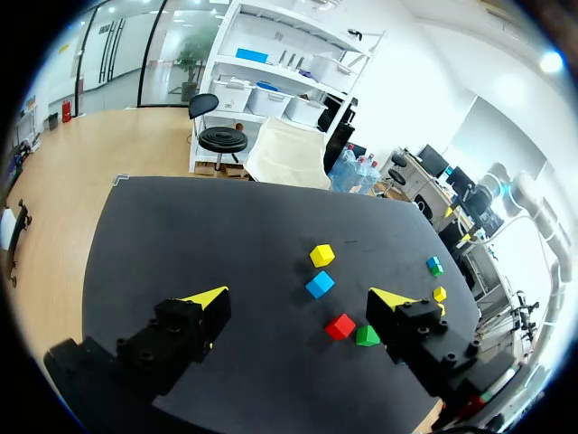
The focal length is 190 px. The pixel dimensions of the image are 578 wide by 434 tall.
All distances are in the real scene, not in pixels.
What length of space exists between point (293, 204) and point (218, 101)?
1057 millimetres

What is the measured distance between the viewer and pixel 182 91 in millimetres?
2136

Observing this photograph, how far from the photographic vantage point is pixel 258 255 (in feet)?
1.04

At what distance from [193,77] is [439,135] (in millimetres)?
4364

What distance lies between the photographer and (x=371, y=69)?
1589 mm

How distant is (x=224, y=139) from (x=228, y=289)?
1005 mm

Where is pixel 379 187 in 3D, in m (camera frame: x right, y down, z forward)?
(1.283, -0.526, 2.759)

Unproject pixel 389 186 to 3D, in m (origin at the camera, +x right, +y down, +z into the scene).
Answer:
(1.407, -0.528, 2.645)

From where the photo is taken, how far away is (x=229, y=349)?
196 millimetres

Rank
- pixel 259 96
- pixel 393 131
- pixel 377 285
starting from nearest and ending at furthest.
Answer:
pixel 377 285 → pixel 259 96 → pixel 393 131

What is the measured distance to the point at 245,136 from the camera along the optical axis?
1.10 m

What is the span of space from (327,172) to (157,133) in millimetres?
2147

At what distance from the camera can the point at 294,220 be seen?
1.357ft

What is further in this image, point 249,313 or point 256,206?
point 256,206

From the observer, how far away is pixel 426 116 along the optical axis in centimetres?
221.8

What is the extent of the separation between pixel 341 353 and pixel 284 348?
99 millimetres

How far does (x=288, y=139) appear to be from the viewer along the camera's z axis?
128.4 centimetres

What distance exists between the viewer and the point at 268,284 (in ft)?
0.95

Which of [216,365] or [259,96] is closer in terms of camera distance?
[216,365]

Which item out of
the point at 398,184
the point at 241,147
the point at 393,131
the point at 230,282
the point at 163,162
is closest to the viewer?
the point at 230,282

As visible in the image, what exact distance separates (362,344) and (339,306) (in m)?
0.08

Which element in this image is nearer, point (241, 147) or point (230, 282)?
point (230, 282)

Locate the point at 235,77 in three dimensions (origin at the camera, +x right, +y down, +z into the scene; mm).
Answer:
(-550, -1262, 1250)
